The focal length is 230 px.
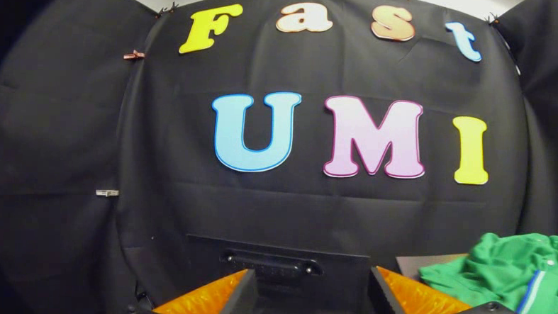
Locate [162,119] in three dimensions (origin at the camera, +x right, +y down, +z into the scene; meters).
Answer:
(-0.488, -0.184, 0.867)

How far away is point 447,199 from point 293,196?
541 mm

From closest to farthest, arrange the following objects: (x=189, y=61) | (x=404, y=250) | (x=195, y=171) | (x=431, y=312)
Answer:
(x=431, y=312) → (x=404, y=250) → (x=195, y=171) → (x=189, y=61)

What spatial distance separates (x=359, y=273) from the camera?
318 millimetres

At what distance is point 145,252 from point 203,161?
55.5 cm

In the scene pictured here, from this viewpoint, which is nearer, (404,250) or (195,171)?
(404,250)

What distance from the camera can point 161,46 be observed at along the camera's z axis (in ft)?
3.13

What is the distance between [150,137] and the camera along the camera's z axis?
865mm

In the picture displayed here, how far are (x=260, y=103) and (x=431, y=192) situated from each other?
691mm

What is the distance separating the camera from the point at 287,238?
71.7 cm

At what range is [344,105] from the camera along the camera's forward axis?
749 millimetres

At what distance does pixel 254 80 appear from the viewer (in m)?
0.82

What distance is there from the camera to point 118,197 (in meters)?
0.83

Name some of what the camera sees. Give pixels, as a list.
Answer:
- crumpled green garment (522, 280)

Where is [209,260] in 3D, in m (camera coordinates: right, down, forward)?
(-0.140, 0.219, 0.387)

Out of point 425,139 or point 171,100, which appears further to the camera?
point 171,100

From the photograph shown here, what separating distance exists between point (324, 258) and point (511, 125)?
949 mm

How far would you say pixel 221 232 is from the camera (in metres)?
0.76
